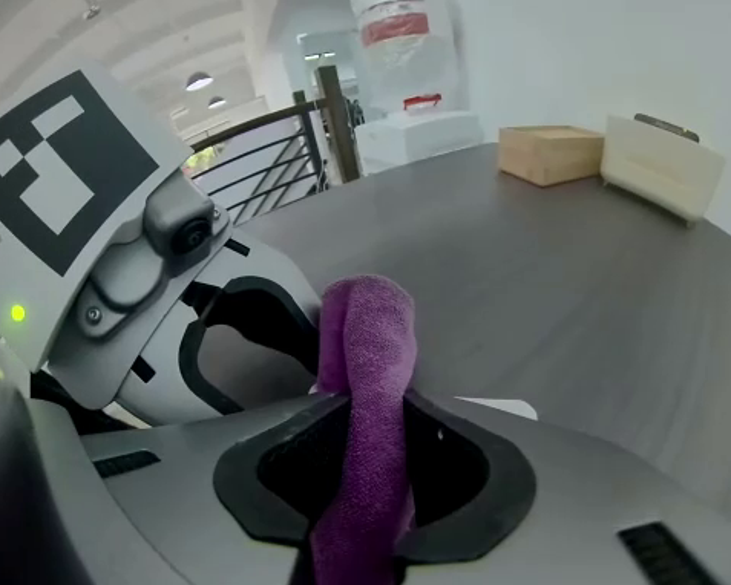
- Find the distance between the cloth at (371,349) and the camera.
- approximately 109mm
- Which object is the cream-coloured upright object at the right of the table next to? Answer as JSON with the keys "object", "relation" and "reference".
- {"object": "cream-coloured upright object", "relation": "next to", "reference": "light wooden box"}
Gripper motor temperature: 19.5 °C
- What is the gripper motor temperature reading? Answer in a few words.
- 19.5 °C
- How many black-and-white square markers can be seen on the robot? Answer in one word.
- One
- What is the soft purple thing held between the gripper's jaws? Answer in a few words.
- a purple cloth
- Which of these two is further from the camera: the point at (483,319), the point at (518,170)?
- the point at (518,170)
